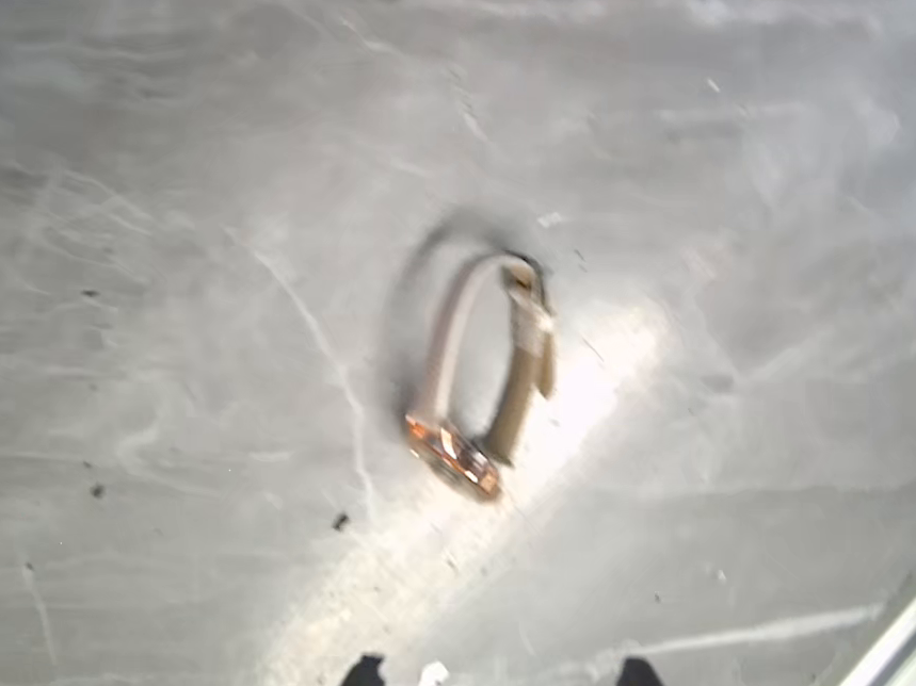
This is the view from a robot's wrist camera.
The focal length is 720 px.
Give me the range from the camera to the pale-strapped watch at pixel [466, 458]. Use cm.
21.6
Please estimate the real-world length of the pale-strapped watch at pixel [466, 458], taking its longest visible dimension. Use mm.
68
